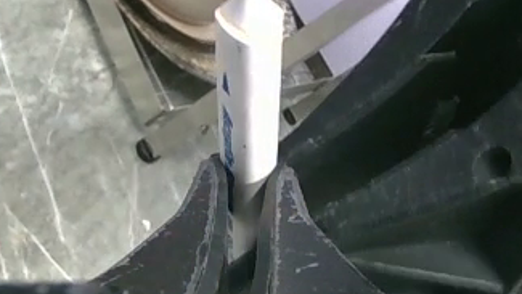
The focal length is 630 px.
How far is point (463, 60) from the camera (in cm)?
16.3
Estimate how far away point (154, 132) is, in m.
0.538
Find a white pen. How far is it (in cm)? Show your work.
Position in the image: (246, 60)
Edges: (217, 63), (281, 63)
Size in pixels = 281 − 217 = 64 px
Real size ≈ 1.2 cm
Distance = focal length × real size / size in pixels = 630 × 1.2 / 64 = 11.8 cm
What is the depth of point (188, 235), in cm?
9.7
